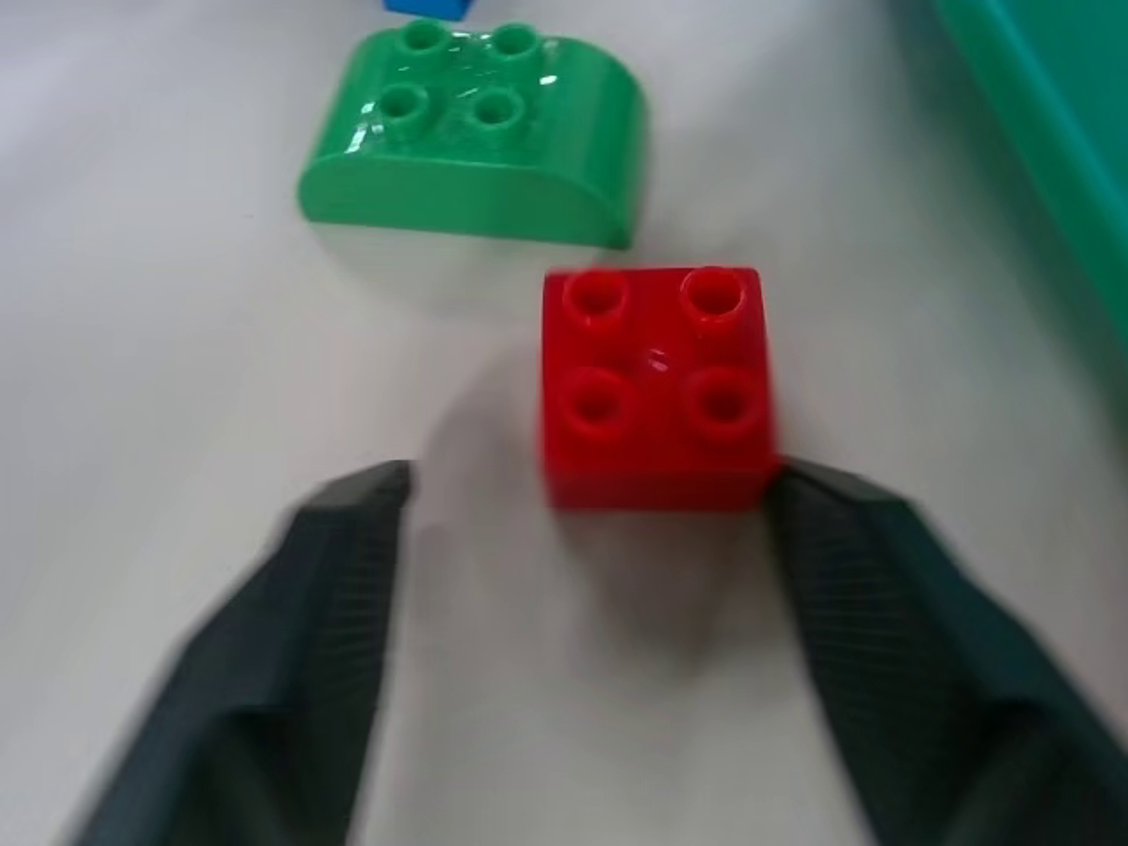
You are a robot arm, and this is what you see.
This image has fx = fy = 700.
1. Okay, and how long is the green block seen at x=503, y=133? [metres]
0.055 m
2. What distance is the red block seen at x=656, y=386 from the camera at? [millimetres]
91 mm
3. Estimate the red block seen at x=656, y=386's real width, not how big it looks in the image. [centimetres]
2.9 cm
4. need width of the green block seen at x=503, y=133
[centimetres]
3.3 cm
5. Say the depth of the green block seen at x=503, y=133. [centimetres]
11.1 cm
